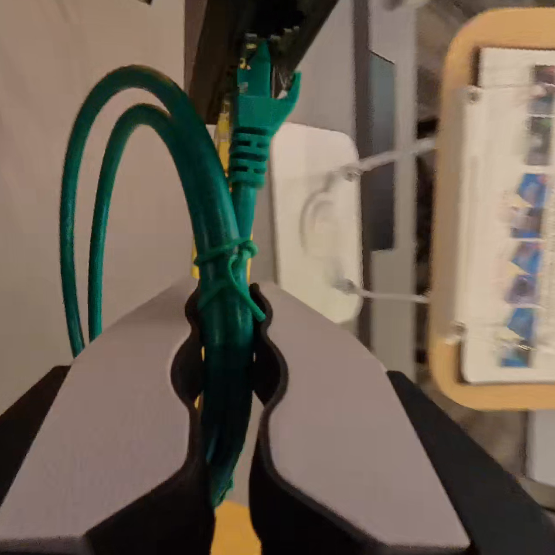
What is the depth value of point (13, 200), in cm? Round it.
29 centimetres
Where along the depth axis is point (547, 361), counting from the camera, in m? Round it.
0.45 metres
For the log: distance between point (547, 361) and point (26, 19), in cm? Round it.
49 centimetres
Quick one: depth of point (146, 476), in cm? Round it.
7 centimetres
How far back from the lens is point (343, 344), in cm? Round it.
10 centimetres
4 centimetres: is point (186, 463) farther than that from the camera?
yes
